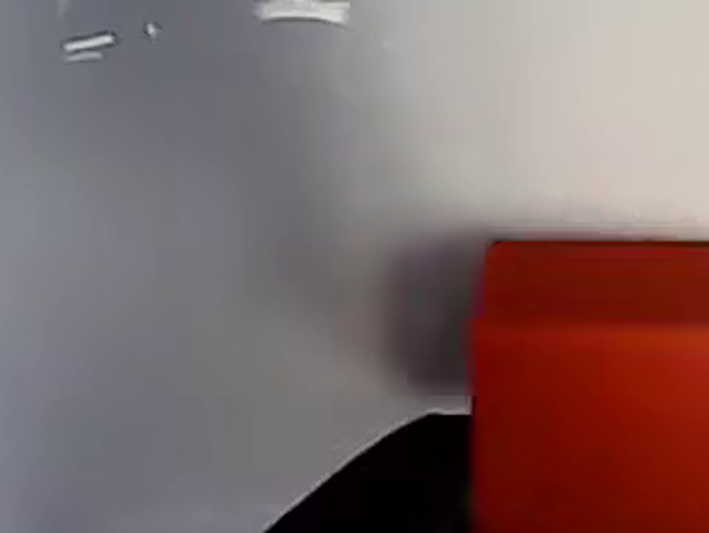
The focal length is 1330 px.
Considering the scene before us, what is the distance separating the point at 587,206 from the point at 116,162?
0.135ft

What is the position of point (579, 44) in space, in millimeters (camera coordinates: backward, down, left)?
(-98, -17, -17)

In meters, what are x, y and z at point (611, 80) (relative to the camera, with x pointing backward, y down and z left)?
(-0.098, -0.014, -0.019)

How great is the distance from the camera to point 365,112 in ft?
0.343

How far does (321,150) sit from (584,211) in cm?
2.2

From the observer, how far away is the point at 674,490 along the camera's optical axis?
87 millimetres

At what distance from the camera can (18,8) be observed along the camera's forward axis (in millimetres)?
113

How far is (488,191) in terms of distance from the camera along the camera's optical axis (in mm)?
104

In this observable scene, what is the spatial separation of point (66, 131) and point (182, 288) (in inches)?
0.69

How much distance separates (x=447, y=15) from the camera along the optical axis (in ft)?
0.328

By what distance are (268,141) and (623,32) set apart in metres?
0.030

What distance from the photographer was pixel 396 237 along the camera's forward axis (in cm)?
10.7

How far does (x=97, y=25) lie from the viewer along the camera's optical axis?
0.110 meters

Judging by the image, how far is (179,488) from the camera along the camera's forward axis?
0.122 meters

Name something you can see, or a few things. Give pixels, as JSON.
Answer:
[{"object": "red cube", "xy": [620, 420]}]
